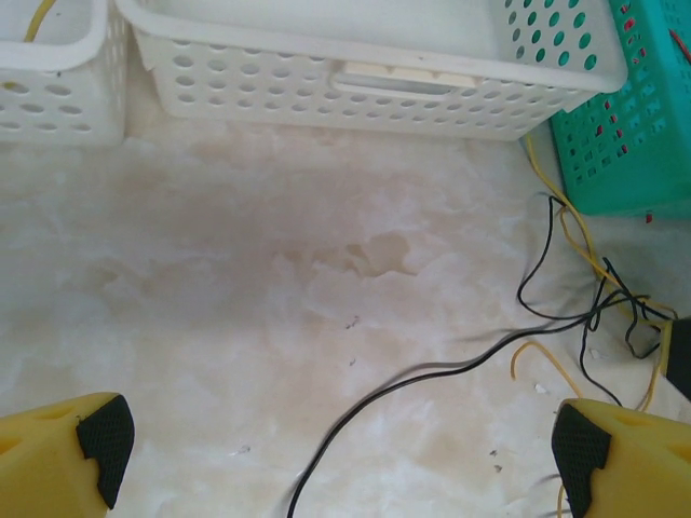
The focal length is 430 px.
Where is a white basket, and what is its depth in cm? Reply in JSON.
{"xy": [439, 67], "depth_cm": 19.5}
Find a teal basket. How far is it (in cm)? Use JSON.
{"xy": [624, 142], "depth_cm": 24.2}
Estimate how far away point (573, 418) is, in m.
0.09
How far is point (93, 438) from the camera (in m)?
0.08
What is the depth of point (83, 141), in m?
0.21
